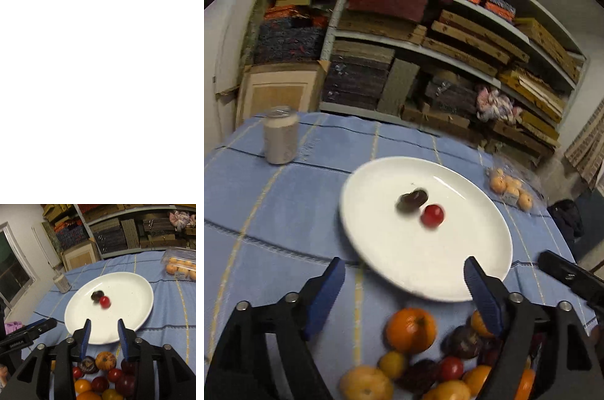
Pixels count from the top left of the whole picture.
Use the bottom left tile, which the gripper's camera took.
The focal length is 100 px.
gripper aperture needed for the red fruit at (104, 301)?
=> 1.2 in.
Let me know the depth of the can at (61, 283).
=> 16.8 in.
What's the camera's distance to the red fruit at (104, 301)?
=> 10.5 in.
